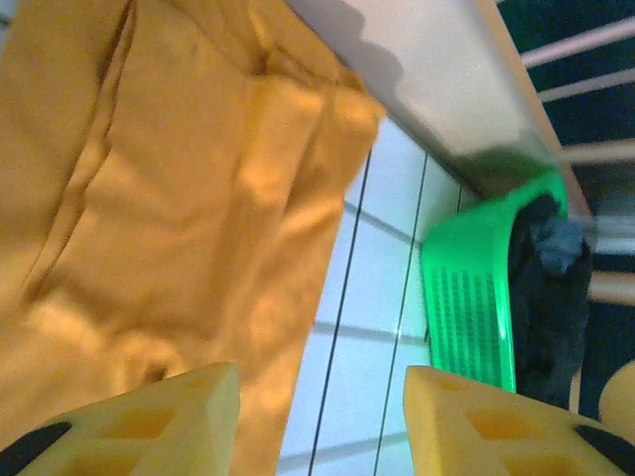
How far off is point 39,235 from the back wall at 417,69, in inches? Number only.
11.5

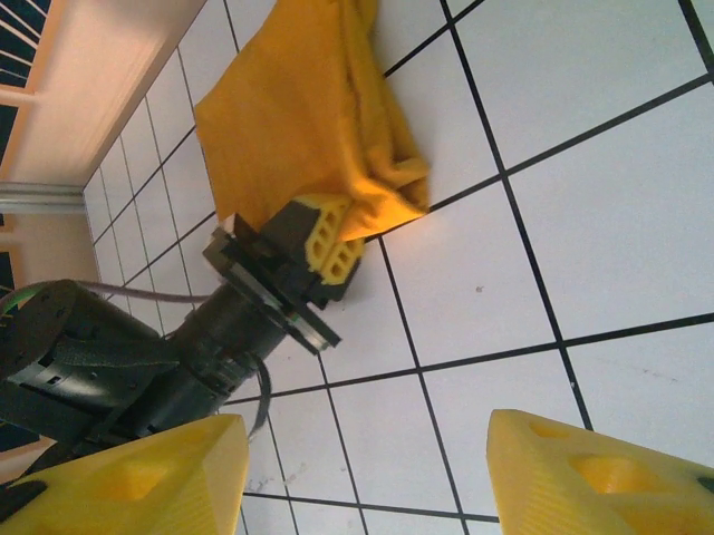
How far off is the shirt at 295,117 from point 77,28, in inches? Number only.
12.0

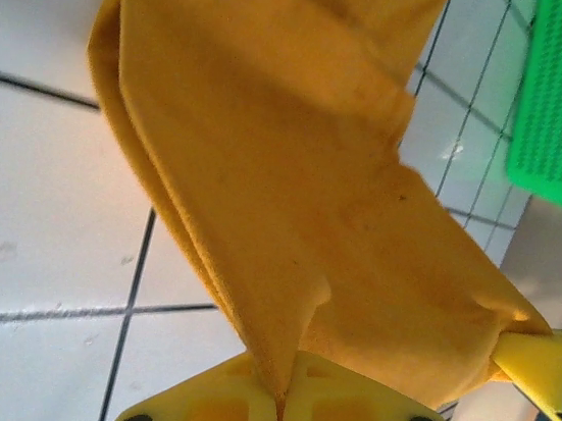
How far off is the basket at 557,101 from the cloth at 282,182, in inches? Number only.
14.5

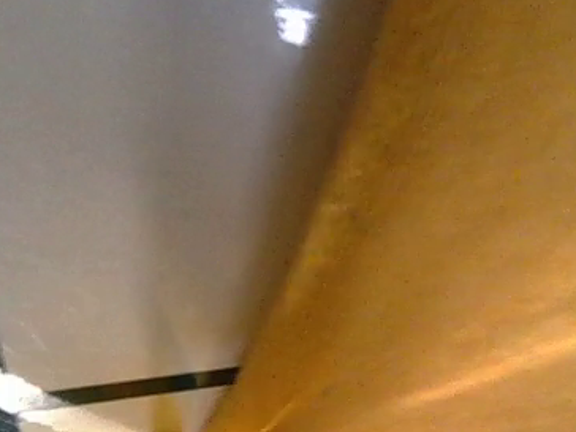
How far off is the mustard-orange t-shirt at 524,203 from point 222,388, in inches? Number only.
1.7

